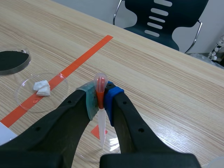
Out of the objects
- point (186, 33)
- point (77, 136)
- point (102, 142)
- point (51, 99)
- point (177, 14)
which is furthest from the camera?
point (186, 33)

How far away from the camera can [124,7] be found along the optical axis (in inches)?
36.70

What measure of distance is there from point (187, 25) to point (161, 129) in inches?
30.68

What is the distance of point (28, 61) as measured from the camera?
0.298 metres

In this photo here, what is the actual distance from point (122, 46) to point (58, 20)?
217mm

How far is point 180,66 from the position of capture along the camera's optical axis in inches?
13.63

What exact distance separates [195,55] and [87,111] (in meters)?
1.553

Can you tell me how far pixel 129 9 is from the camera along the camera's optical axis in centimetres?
87.0

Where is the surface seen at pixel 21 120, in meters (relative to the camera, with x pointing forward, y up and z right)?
(0.220, -0.060, -0.150)

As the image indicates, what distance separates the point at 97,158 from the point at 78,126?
0.434 ft

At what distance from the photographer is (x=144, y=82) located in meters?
0.301

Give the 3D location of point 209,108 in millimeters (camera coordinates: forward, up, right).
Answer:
(277, -52, 194)

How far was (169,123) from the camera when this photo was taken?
24.6cm

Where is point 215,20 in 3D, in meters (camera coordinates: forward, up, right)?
(1.167, 0.546, 0.875)

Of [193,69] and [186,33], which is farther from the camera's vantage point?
[186,33]

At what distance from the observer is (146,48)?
0.377 meters

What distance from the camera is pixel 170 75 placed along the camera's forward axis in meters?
0.324

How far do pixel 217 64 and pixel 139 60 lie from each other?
1329 mm

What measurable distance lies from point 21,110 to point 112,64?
201 millimetres

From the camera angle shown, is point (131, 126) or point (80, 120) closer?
point (131, 126)

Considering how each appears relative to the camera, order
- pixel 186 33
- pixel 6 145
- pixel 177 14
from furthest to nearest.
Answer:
1. pixel 186 33
2. pixel 177 14
3. pixel 6 145

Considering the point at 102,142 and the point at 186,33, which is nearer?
the point at 102,142

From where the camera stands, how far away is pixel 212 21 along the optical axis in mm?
1174
